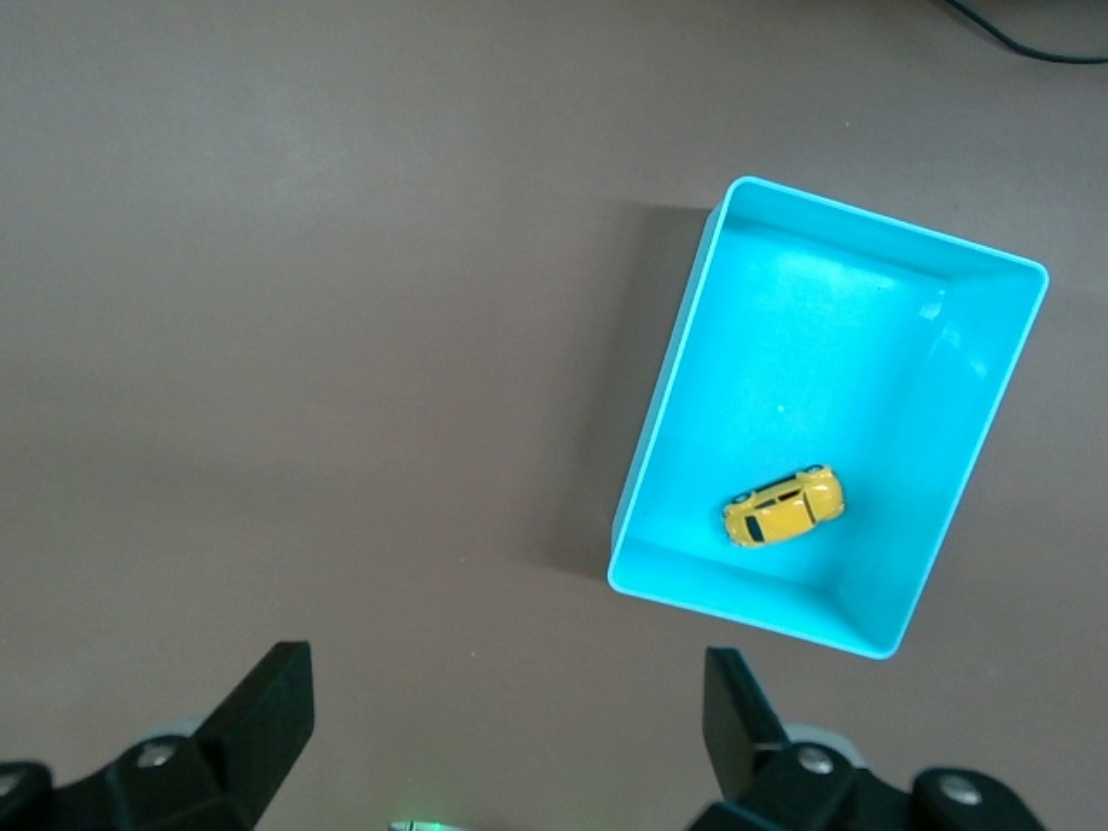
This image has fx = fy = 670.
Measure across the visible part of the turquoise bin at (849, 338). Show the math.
Real size ≈ 32.3 cm
Opposite edges: (760, 626), (888, 218)
Size in pixels = √((888 − 760)² + (626 − 218)²) = 428 px
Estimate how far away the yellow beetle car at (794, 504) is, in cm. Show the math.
Real size ≈ 10.4 cm
Opposite edges: (728, 531), (840, 486)
Size in pixels = √((840 − 728)² + (531 − 486)²) = 121 px
Distance from the camera = focal length × real size ÷ size in pixels = 670 × 10.4 ÷ 121 = 57.6 cm
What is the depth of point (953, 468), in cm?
50.0
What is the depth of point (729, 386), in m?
0.594
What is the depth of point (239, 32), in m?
0.547
